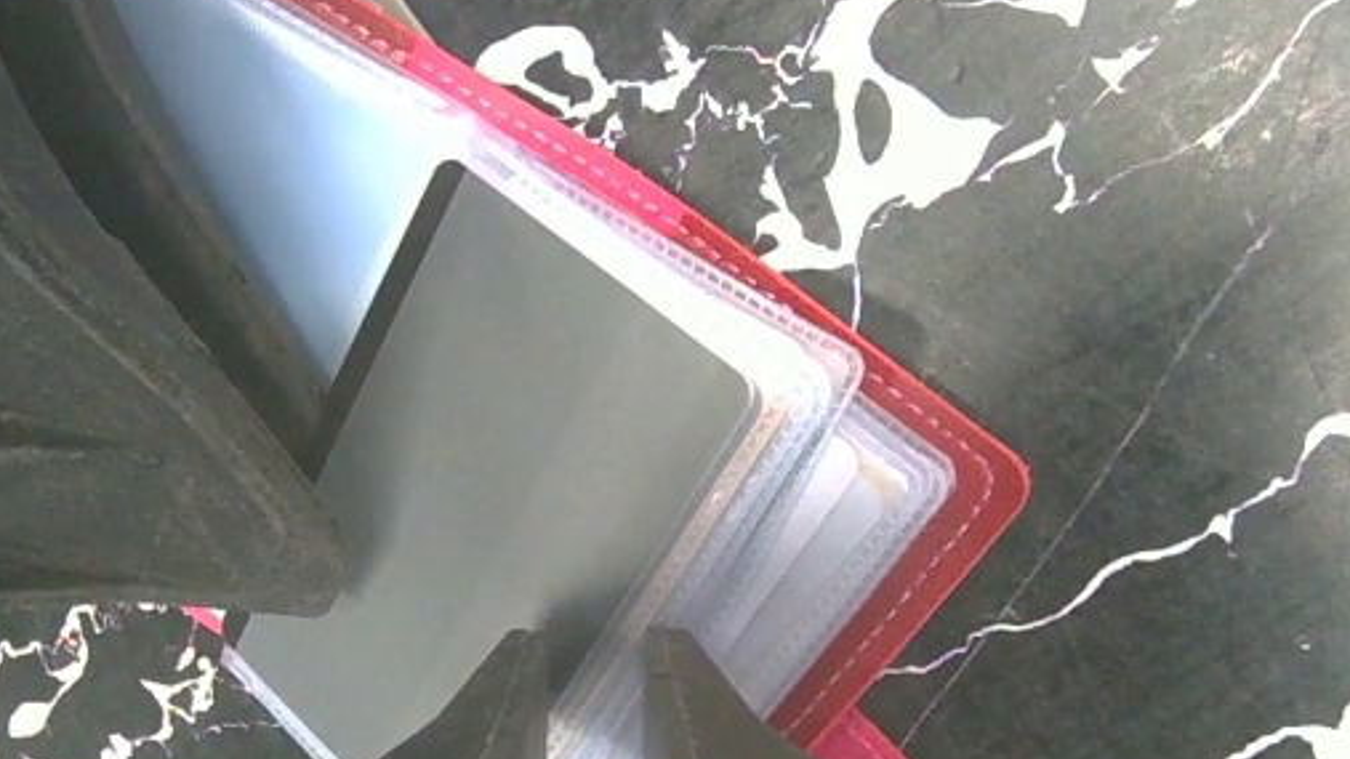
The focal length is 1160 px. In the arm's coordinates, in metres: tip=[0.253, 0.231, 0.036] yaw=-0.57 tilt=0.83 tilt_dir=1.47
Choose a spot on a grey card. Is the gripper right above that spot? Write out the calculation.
Grey card: pixel (547, 419)
Where the gripper would land: (594, 652)
Offset right in the image ≈ -0.005 m
Offset up in the image ≈ 0.030 m
Image right, in the arm's axes = (cos(yaw), sin(yaw)) = (cos(-0.57), sin(-0.57)) = (0.842, -0.540)
Image up, in the arm's axes = (-sin(yaw), cos(yaw)) = (0.540, 0.842)
Move = offset right × image right + offset up × image up = -0.005 × (0.842, -0.540) + 0.030 × (0.540, 0.842) = (0.012, 0.028) m
Goal = tip + move = (0.253, 0.231) + (0.012, 0.028) = (0.265, 0.259) m
Length of the move = √(0.012² + 0.028²) = 0.030 m
Lined up (within 0.02 m)? 0.030 ≥ 0.02, so no
